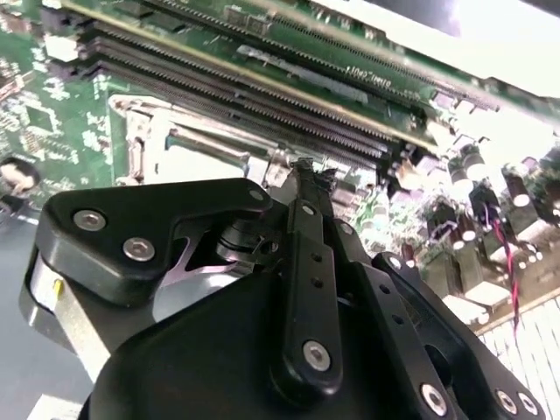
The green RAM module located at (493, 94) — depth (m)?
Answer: 0.061 meters
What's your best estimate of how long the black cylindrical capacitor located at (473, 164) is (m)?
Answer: 0.012 meters
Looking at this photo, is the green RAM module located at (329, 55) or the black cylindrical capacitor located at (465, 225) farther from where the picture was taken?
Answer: the black cylindrical capacitor
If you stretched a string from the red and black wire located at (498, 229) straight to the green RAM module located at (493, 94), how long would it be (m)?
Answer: 0.107 meters
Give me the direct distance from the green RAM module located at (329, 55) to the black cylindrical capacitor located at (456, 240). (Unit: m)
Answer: 0.109 meters
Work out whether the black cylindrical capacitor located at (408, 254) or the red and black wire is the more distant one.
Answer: the black cylindrical capacitor
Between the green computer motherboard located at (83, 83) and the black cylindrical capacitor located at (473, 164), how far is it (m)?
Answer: 0.178 meters
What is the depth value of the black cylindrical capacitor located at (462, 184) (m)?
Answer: 0.151 meters
